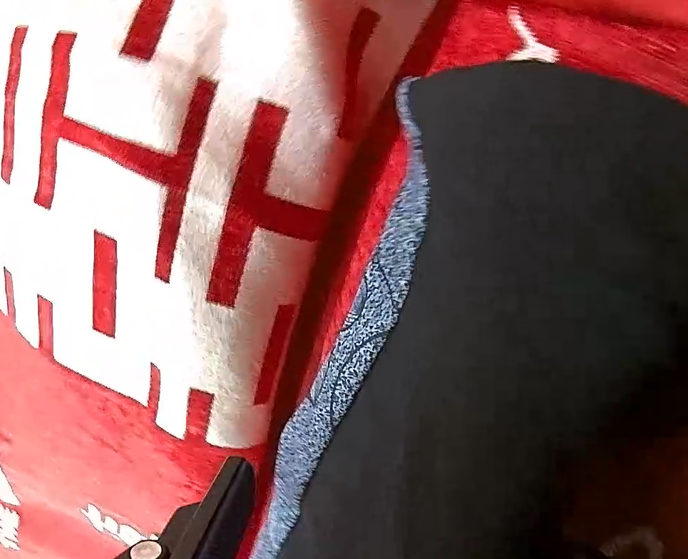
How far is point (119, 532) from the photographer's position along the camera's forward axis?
0.387m

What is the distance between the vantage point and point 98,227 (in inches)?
9.26

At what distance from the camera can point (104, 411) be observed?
30.0 centimetres

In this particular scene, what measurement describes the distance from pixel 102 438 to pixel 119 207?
207mm

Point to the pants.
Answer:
(547, 294)

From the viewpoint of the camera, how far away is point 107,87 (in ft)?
0.663

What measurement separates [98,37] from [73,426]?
0.307 metres

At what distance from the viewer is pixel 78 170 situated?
0.223 m

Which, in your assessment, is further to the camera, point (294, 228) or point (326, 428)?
point (294, 228)

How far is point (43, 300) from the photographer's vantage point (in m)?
0.266

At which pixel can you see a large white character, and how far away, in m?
[119, 152], 0.216 m

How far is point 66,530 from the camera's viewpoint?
425mm

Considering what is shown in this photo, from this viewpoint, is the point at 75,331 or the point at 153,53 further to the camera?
the point at 75,331

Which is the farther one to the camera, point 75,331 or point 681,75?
point 75,331

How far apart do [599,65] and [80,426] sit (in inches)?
16.12

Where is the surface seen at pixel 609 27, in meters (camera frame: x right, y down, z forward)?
(0.069, -0.073, 0.090)

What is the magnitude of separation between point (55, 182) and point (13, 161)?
4.8 cm

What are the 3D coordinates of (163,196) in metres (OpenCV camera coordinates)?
(-0.097, -0.048, 0.224)

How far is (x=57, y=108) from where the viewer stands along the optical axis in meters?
0.210
